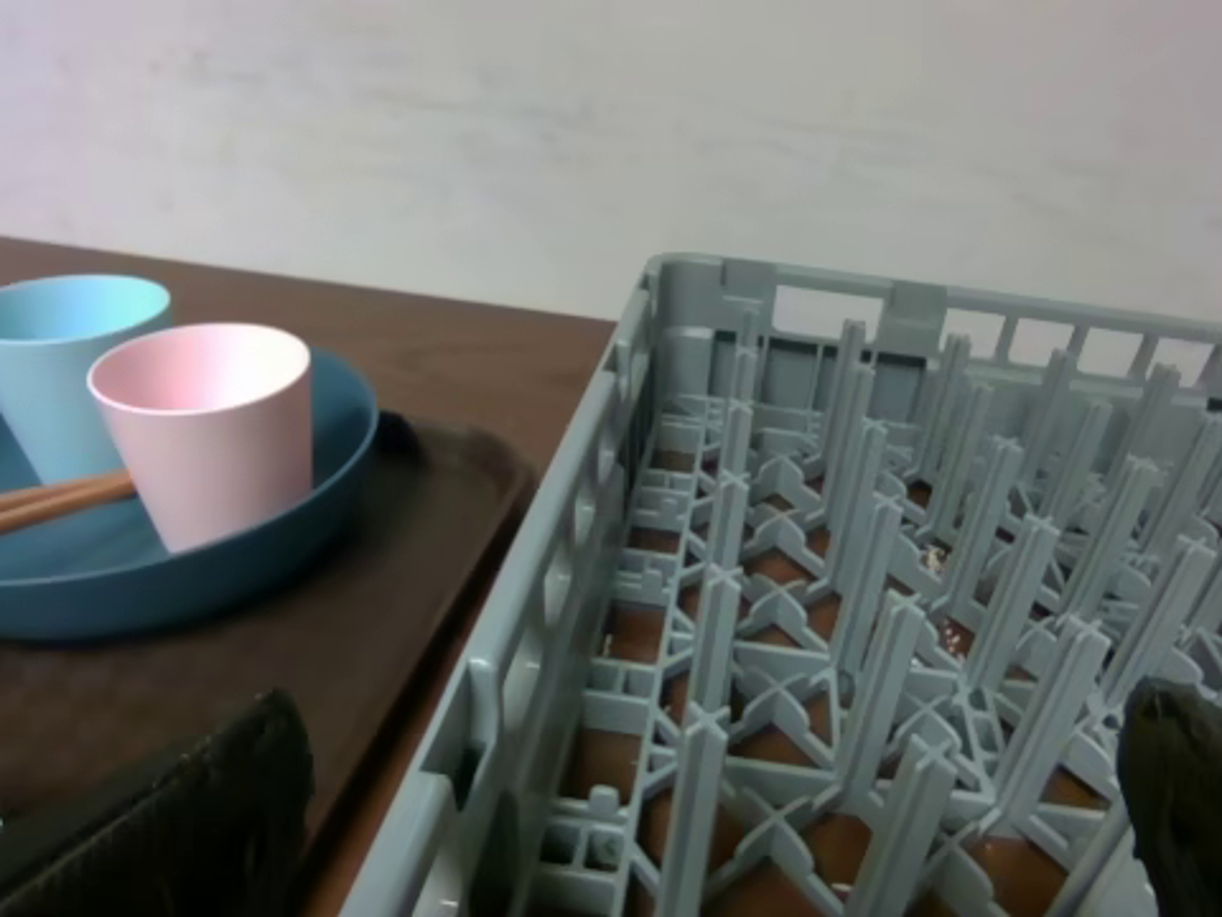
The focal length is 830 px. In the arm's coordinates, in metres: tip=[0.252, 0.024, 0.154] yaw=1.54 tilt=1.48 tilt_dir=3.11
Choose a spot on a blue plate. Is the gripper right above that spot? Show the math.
Blue plate: pixel (77, 576)
Spot straight below the gripper: below the image
Gap right in the image ≈ -0.195 m
Gap up in the image ≈ 0.145 m
Image right, in the arm's axes = (cos(yaw), sin(yaw)) = (cos(1.54), sin(1.54)) = (0.031, 1.000)
Image up, in the arm's axes = (-sin(yaw), cos(yaw)) = (-1.000, 0.031)
Move = gap right × image right + gap up × image up = -0.195 × (0.031, 1.000) + 0.145 × (-1.000, 0.031) = (-0.151, -0.191) m
Target = tip + move = (0.252, 0.024) + (-0.151, -0.191) = (0.101, -0.167) m
Length of the move = √((-0.151)² + (-0.191)²) = 0.243 m
Lined up (within 0.02 m)? 0.243 ≥ 0.02, so no
